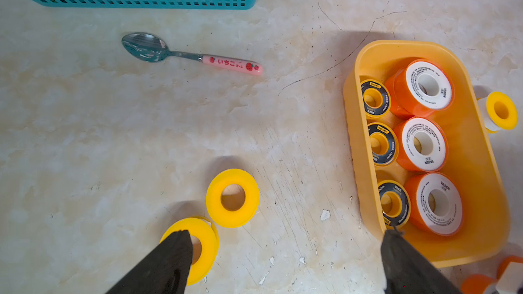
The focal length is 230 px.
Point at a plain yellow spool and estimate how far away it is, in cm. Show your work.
Location: (228, 218)
Opposite edges: (206, 198), (259, 198)
Apparent span = 259 - 206 = 53 px
Physical span ≈ 5.6 cm
Distance from the camera = focal length * physical span / apparent span = 230 * 5.6 / 53 = 24.3 cm
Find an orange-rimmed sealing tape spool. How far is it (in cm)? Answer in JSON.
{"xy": [419, 87], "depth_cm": 31.3}
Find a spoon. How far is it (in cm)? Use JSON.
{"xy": [142, 45], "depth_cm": 28.0}
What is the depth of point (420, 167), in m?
0.293
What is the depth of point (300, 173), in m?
0.288
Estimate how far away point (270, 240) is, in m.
0.260
